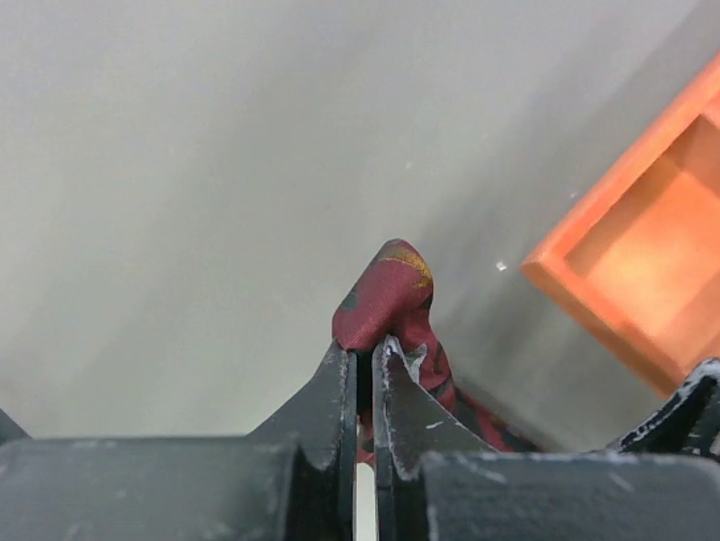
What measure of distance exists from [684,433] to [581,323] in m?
0.117

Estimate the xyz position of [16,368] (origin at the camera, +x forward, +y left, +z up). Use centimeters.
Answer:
(28.2, 19.0, -5.4)

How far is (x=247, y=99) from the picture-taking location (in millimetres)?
275

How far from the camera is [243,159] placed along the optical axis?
0.896 feet

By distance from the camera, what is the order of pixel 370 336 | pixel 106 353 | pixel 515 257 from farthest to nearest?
pixel 106 353 > pixel 515 257 > pixel 370 336

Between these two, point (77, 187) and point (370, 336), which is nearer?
point (370, 336)

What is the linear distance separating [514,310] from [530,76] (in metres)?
0.117

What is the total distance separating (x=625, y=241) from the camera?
24.3cm

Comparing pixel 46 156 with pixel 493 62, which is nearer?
pixel 493 62

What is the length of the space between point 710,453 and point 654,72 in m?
0.205

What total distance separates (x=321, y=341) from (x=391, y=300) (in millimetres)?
131

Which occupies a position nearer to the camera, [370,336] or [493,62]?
[370,336]

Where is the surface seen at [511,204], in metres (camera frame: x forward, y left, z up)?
(0.254, -0.075, 0.032)

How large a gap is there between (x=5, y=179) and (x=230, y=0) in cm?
16.1

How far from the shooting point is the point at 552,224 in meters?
0.251

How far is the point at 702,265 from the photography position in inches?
9.36

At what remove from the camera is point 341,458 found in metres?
0.067

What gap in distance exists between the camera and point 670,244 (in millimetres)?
240

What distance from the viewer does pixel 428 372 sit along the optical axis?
0.156m

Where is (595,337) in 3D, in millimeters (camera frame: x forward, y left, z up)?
(241, -111, -32)

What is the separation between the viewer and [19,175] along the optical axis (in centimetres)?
29.0

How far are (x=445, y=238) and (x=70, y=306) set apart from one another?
0.205m

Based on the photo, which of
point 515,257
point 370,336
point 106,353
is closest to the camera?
point 370,336
